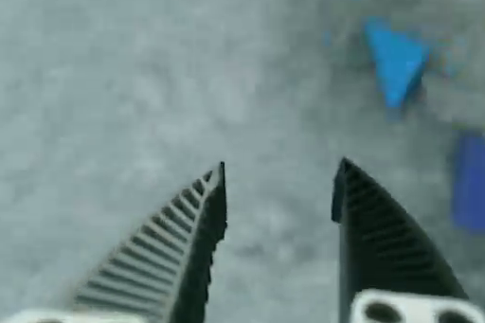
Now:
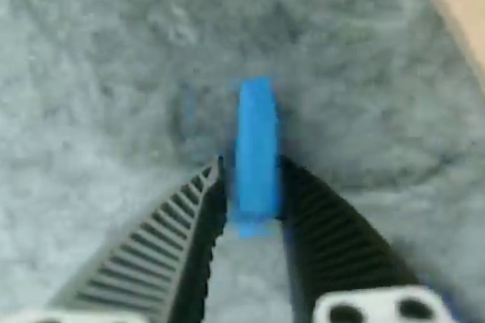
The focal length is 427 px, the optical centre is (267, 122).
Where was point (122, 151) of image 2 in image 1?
[319, 64]
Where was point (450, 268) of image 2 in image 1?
out of view
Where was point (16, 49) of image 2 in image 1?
[278, 11]
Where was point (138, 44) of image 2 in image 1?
[336, 7]
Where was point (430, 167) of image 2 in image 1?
out of view
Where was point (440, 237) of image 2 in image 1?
out of view
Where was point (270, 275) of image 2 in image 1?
[397, 149]
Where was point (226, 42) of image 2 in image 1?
[380, 6]
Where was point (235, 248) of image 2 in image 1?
[376, 128]
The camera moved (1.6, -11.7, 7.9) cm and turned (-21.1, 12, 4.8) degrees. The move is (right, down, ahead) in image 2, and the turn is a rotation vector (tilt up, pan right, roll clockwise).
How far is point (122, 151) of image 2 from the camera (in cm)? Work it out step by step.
In image 1: (319, 64)
Lens distortion: small
Corrected for the turn = (319, 64) rotated by (21.1, -12, -4.8) degrees = (216, -114)
Parallax in y = -114 - 151 = -265 px
Pixels from centre = -114 - 122 = -236 px
Depth = (focal length * move down - pixels from centre * move ahead) / parallax = (427 * (-11.7) - (-236) * 7.9) / (-265) = (-4995.9 - (-1864.4)) / (-265) = -3131.5 / (-265) = 11.8 cm
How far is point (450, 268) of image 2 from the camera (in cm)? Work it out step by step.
In image 1: out of view, so can't triangulate
Depth by eye ≈ 13.3 cm
